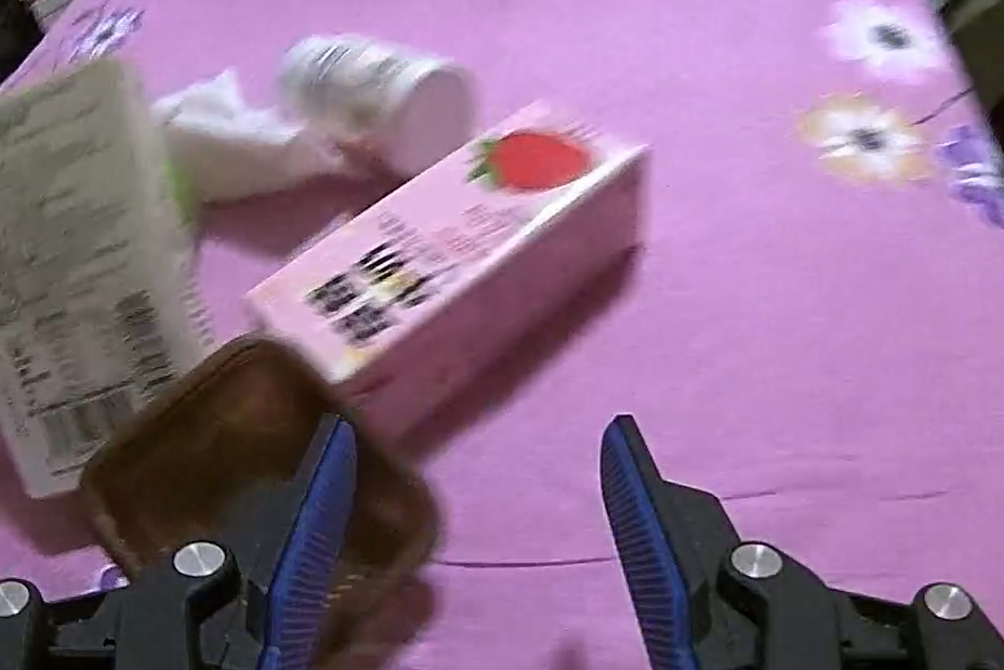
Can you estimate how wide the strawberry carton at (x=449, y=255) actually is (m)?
0.058 meters
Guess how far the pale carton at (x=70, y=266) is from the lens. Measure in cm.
16.2 centimeters
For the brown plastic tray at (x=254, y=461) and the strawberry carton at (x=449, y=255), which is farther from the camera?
The strawberry carton
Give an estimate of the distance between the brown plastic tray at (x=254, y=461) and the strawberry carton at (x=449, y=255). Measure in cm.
7.6 centimeters
